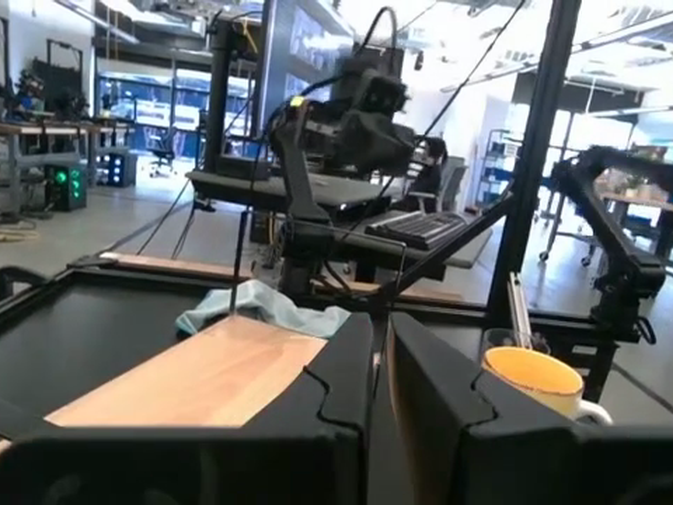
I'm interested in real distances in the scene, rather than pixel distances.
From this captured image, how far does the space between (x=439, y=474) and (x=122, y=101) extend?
5680mm

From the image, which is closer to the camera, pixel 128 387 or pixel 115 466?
pixel 115 466

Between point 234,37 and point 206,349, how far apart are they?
0.990 metres

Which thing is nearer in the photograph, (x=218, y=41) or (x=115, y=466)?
(x=115, y=466)

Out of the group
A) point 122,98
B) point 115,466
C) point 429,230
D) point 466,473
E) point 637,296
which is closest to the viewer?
point 115,466

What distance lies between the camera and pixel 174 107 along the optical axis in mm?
4951

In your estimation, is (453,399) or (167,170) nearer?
(453,399)

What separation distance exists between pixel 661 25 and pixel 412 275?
485.3 centimetres

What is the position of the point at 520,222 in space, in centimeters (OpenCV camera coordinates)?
(31.2, -5.1, 76.6)

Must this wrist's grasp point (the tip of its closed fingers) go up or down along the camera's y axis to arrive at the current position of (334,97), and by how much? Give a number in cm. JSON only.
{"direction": "up", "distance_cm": 22.2}

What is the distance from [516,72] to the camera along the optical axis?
4.281 meters

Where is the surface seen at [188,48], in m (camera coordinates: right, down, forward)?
(-1.626, -2.242, 4.985)

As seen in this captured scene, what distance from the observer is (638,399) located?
241.7cm

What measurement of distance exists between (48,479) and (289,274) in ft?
2.427

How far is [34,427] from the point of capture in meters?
0.136

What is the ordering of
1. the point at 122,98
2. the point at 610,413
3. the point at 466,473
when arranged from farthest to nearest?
the point at 122,98 → the point at 610,413 → the point at 466,473

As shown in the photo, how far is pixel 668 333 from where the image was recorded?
11.430 ft

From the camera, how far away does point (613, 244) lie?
794 millimetres

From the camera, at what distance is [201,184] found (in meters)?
1.214

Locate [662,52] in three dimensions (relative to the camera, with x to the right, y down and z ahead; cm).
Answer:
(322.6, -197.8, 444.5)

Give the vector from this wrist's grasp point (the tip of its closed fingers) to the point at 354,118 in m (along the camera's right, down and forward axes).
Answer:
(0.009, -0.171, 0.403)

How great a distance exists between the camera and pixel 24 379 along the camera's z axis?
0.455 m

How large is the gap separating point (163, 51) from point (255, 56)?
14.293ft

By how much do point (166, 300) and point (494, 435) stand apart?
0.710 meters

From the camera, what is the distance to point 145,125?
5.018m

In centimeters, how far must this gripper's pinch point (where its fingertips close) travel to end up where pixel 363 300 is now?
68.3

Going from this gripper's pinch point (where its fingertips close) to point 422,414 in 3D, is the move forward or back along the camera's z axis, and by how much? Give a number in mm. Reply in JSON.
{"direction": "back", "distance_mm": 33}
